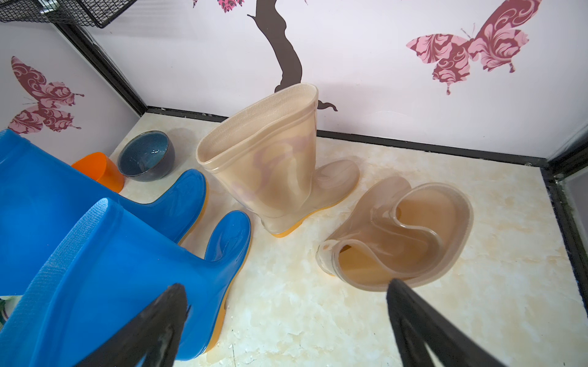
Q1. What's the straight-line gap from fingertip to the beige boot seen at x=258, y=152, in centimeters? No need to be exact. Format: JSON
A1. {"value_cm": 18}

